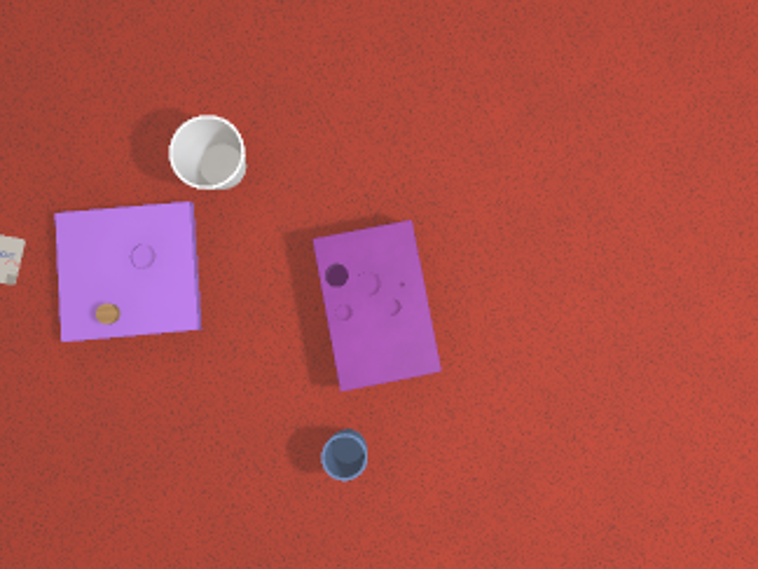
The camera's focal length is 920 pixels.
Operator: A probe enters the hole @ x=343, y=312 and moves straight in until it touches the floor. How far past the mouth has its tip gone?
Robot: 0.7 centimetres
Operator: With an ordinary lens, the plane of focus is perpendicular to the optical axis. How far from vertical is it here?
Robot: 88°
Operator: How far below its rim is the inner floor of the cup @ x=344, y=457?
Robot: 7.5 centimetres
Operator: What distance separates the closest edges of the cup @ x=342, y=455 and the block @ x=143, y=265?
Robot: 19.4 centimetres
